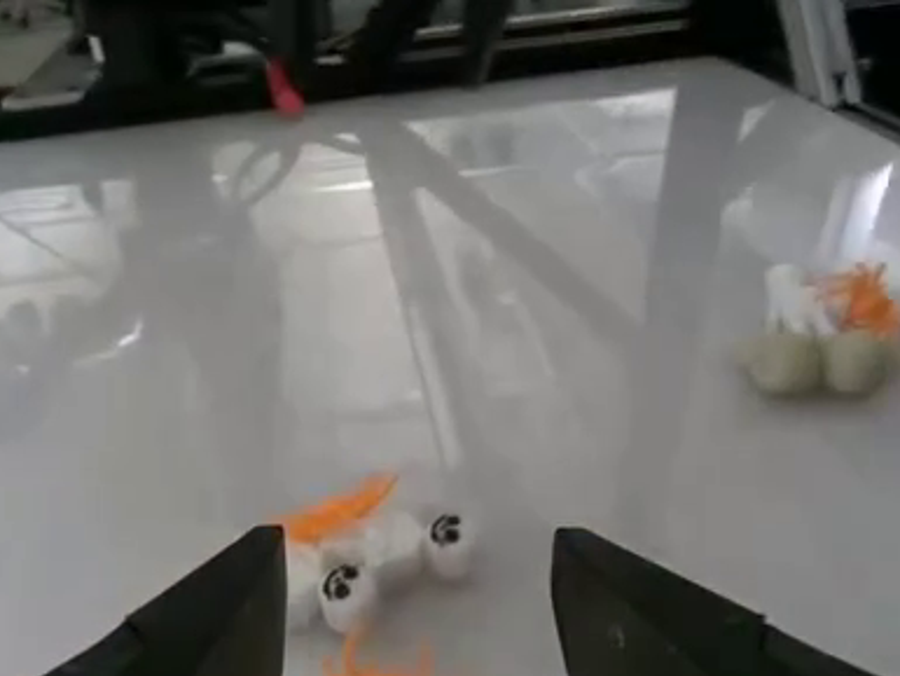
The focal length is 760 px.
### Along the approach axis, how far is the orange spider at <856, 293> ahead of the jaws?
Around 4.6 inches.

### The gripper should point straight at the orange spider at <856, 293>. How far must it move in each in-plane direction?
Right by 5.2 inches, up by 0.7 inches.

